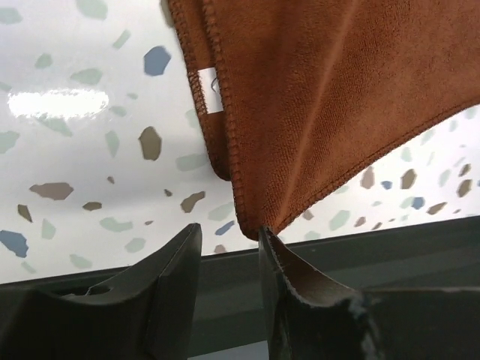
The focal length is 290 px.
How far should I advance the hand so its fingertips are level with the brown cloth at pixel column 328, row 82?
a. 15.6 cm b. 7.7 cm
b. 7.7 cm
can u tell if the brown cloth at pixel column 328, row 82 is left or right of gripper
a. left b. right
b. right
